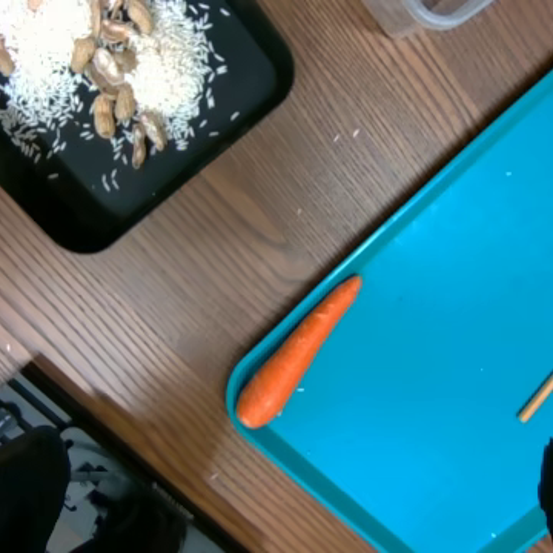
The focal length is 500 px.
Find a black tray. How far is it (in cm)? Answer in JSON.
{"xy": [83, 214], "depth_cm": 34.2}
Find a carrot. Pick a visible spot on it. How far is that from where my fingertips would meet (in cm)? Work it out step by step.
Where the fingertips would meet: at (301, 454), depth: about 9.5 cm
Carrot: at (264, 397), depth: about 36.0 cm
Forward = object depth - fingertip depth = 36.0 - 9.5 = 26.5 cm
Right of the fingertips: about -2.9 cm
Down from the fingertips: about 5.2 cm
Distance = sqrt(forward^2 + right^2 + down^2) = sqrt(26.5^2 + (-2.9)^2 + 5.2^2) = 27.2 cm
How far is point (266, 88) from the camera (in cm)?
32.7
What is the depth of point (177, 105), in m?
0.321
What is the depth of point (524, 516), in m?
0.437
